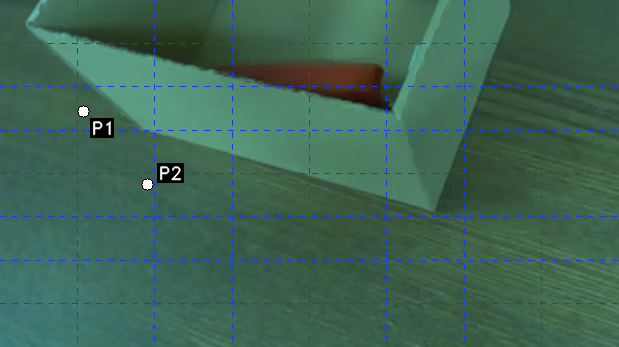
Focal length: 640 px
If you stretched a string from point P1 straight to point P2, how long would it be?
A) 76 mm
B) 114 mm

A)

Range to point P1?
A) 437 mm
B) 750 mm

A)

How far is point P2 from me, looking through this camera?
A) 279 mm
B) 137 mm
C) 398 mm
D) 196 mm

C)

